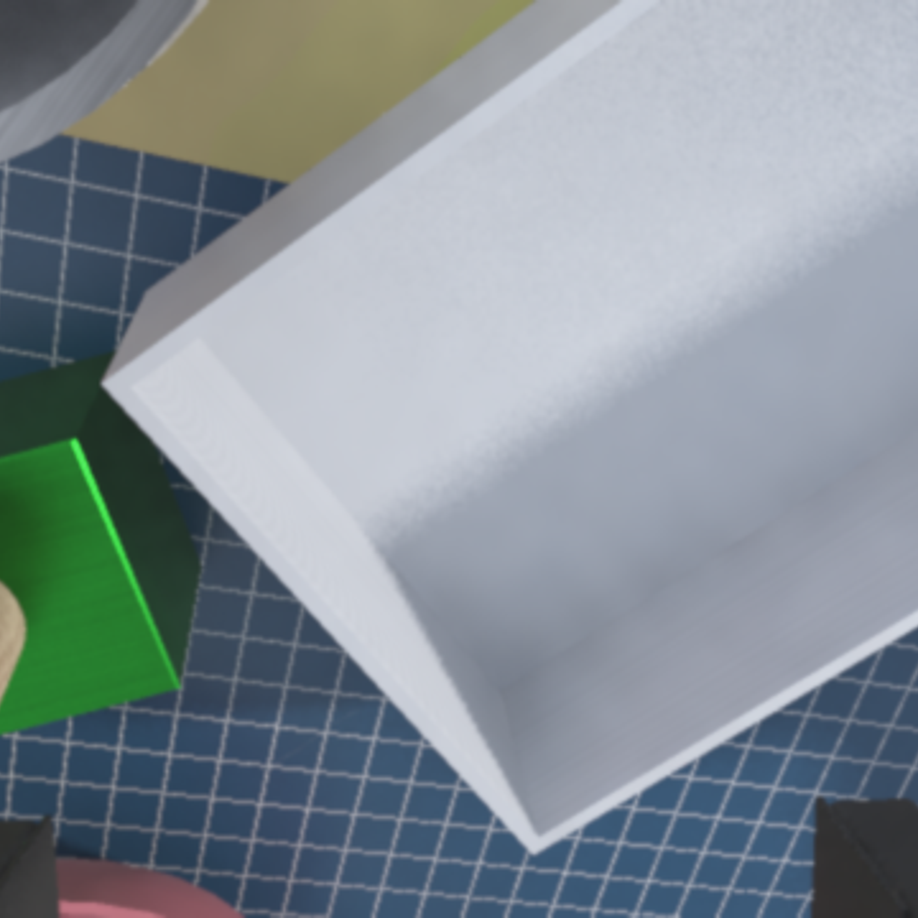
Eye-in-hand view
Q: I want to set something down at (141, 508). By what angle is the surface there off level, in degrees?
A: 90
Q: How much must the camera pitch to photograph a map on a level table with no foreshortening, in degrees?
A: 26
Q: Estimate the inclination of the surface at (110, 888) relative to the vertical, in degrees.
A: 20
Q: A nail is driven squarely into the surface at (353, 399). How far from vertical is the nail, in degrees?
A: 0
